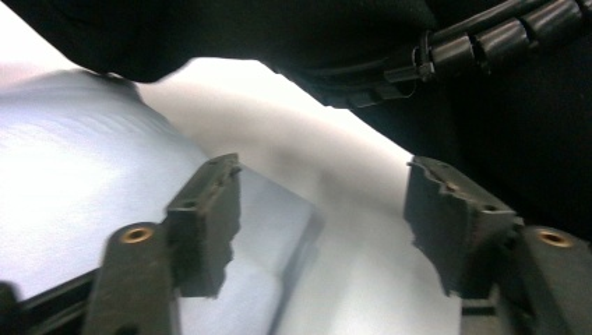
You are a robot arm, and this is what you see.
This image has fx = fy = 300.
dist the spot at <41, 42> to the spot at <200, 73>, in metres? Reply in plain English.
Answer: The estimated distance from the spot at <200, 73> to the spot at <41, 42> is 0.148 metres.
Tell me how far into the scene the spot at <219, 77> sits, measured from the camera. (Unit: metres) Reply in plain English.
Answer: From the viewpoint of this photo, the spot at <219, 77> is 0.307 metres away.
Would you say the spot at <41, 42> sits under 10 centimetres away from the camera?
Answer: nope
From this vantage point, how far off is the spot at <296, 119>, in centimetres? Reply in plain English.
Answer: Along the camera's viewing axis, the spot at <296, 119> is 28.3 centimetres out.
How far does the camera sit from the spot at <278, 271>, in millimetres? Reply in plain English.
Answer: Looking through the camera, the spot at <278, 271> is about 170 millimetres away.
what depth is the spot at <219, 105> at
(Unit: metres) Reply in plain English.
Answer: The depth of the spot at <219, 105> is 0.274 metres.
